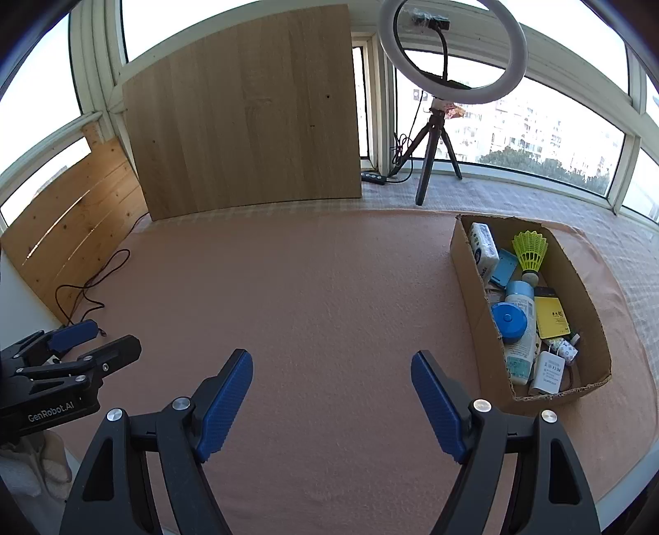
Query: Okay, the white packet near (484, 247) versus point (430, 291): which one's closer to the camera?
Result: The white packet near (484, 247).
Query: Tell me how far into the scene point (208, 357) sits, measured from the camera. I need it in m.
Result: Around 0.282 m.
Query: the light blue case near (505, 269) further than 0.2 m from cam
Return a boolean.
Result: True
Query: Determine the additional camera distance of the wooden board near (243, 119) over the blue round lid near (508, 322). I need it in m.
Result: Around 0.180 m.
